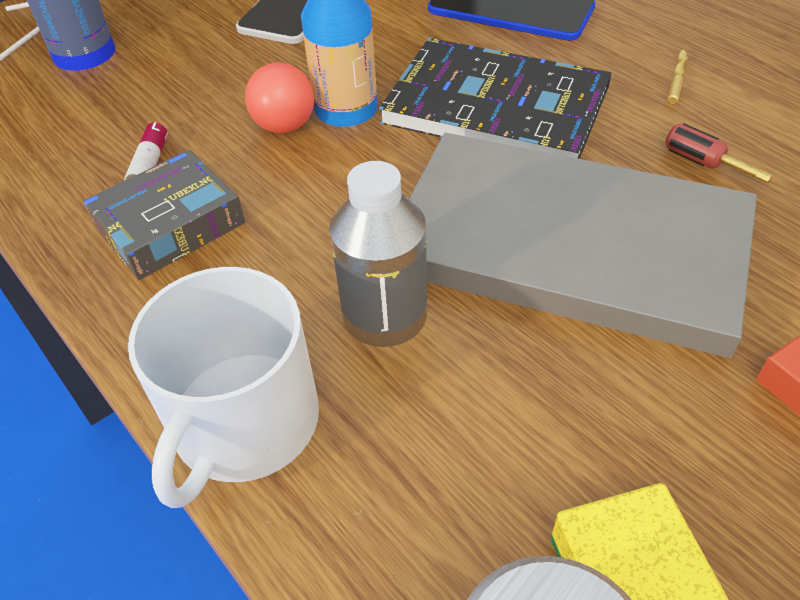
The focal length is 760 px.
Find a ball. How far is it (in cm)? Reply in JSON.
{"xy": [279, 97], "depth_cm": 60.9}
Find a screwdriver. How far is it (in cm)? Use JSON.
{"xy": [707, 150], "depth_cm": 58.9}
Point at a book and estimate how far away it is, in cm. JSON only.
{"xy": [497, 98], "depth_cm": 64.7}
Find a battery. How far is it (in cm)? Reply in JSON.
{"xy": [148, 149], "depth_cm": 61.7}
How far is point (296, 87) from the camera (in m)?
0.614
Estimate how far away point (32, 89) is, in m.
0.709
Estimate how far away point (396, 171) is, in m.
0.432
